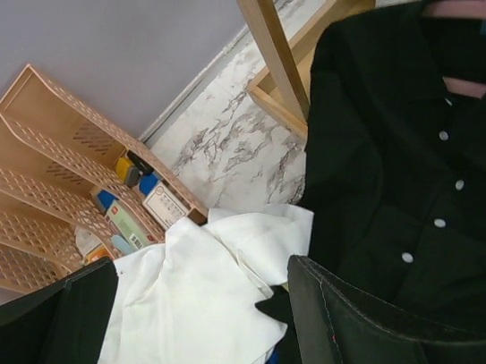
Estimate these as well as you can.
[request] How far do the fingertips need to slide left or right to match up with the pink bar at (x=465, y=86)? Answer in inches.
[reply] right: 11.5
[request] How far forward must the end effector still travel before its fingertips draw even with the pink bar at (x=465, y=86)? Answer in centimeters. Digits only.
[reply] 28.7
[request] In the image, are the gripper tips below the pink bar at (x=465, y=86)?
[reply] yes
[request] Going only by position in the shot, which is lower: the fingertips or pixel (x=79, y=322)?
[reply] pixel (x=79, y=322)
